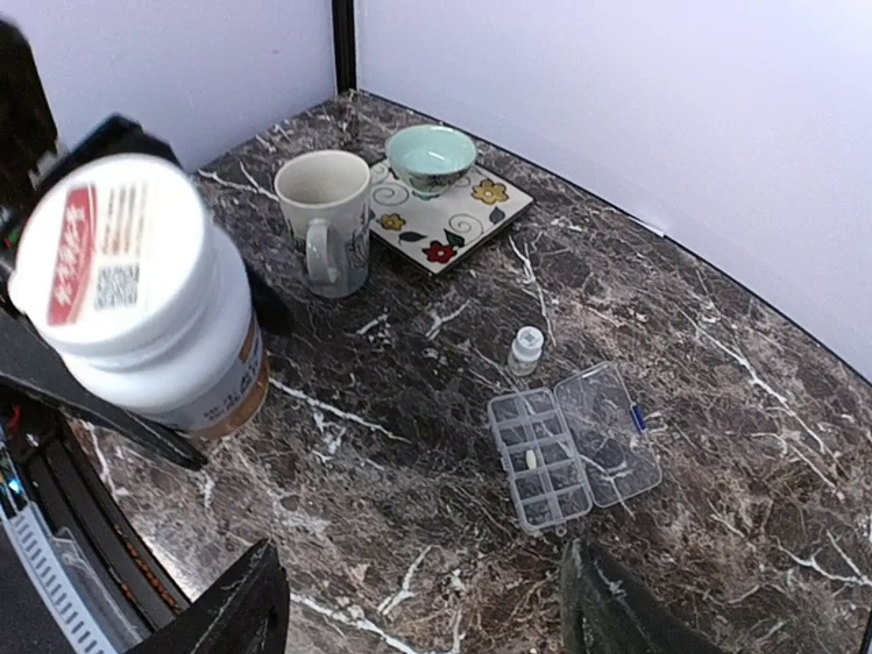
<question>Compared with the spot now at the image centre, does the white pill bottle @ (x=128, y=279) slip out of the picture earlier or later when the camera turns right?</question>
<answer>Earlier</answer>
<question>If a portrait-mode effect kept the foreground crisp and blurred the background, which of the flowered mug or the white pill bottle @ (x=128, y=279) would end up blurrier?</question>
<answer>The flowered mug</answer>
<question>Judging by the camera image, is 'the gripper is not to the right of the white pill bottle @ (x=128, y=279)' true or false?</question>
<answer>False</answer>
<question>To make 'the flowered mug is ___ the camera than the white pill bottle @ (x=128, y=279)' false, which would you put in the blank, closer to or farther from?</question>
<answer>Closer to</answer>
